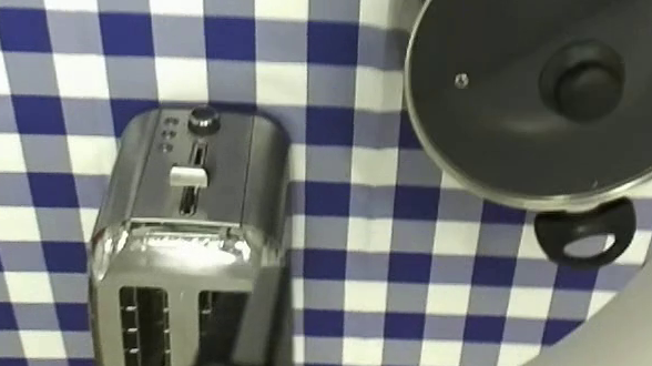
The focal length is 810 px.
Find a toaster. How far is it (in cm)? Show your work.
Pixel: (193, 216)
Edge pixels: (89, 256), (285, 259)
Apparent size = √((285 - 89)² + (259 - 256)²) = 196 px
Real size ≈ 14.3 cm
Distance = focal length · real size / apparent size = 810 · 14.3 / 196 = 59.1 cm
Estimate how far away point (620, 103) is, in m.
0.594
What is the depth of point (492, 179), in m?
0.641
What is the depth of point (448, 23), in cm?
56.0
